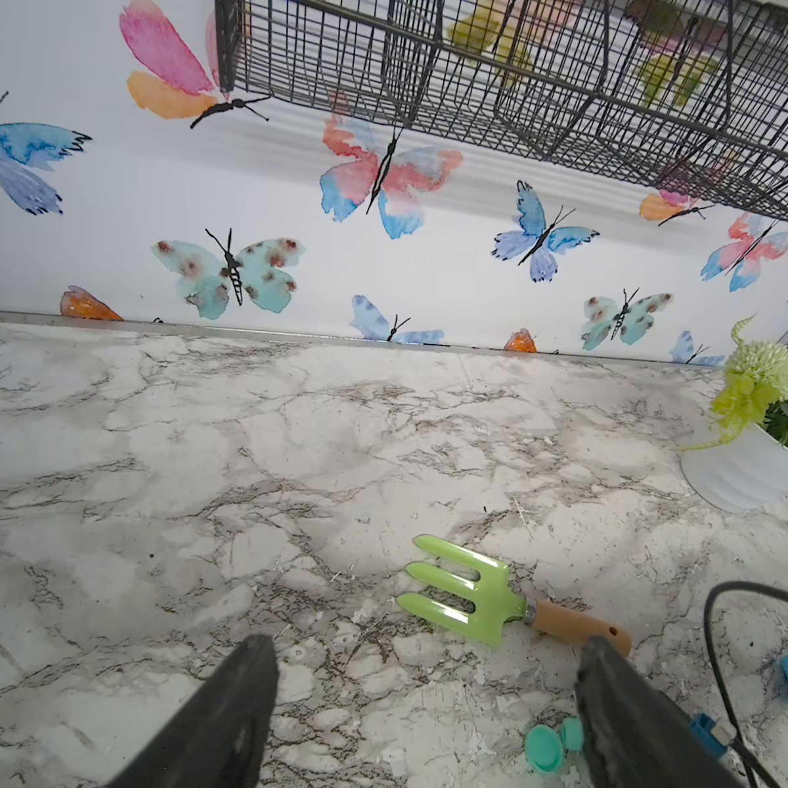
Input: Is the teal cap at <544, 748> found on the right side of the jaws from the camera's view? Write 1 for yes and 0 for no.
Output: 1
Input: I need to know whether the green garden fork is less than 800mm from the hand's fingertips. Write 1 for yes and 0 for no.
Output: 1
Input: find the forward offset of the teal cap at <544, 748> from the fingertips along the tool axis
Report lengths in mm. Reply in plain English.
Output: The axial distance from the jaws to the teal cap at <544, 748> is 112mm.
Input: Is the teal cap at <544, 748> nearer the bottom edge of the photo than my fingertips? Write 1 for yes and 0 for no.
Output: 1.
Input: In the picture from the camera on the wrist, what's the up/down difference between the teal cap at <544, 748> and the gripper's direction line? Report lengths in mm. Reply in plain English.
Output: Aligning the fingers with the teal cap at <544, 748>, as seen in the wrist camera, takes a vertical move of 256mm down.
